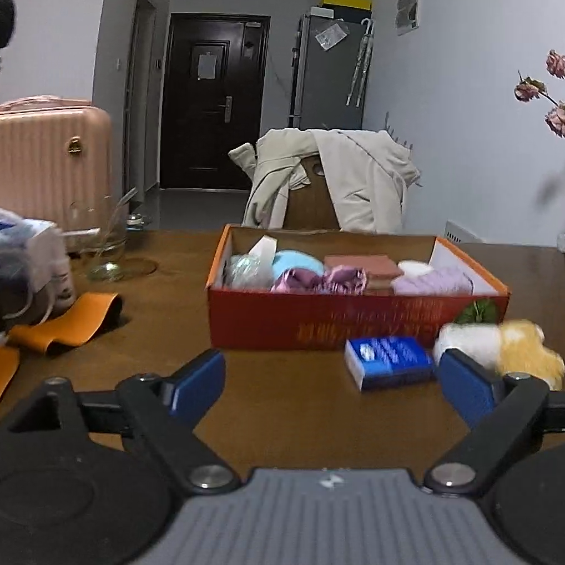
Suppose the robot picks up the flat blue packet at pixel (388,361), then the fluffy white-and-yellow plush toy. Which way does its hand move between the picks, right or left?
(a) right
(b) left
a
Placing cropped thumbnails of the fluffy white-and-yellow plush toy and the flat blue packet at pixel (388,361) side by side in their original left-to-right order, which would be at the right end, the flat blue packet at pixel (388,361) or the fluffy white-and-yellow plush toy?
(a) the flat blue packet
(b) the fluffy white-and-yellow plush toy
b
